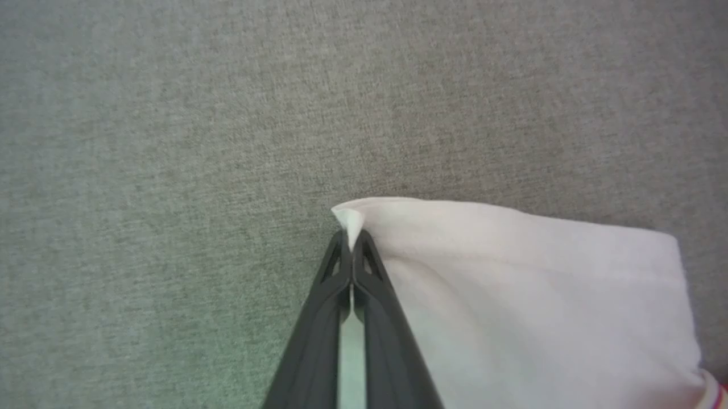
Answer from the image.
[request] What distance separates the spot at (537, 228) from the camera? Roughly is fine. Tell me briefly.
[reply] The camera depth at the spot at (537, 228) is 4 in.
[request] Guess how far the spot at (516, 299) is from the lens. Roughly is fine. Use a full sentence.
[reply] The camera sees the spot at (516, 299) at a depth of 4 in.
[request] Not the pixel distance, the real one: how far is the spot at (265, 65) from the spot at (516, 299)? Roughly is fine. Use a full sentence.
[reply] The spot at (265, 65) and the spot at (516, 299) sit about 5 in from each other.
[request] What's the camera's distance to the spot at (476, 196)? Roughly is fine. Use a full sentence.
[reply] Seen from the camera, the spot at (476, 196) lies at a depth of 4 in.
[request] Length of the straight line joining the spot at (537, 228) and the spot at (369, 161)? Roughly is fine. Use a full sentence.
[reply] The segment joining the spot at (537, 228) and the spot at (369, 161) has a length of 3 in.
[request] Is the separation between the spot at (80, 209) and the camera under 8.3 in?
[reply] Yes.
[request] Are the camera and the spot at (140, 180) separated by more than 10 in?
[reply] No.
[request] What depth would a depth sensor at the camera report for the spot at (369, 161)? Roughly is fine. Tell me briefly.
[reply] The depth of the spot at (369, 161) is 4 in.
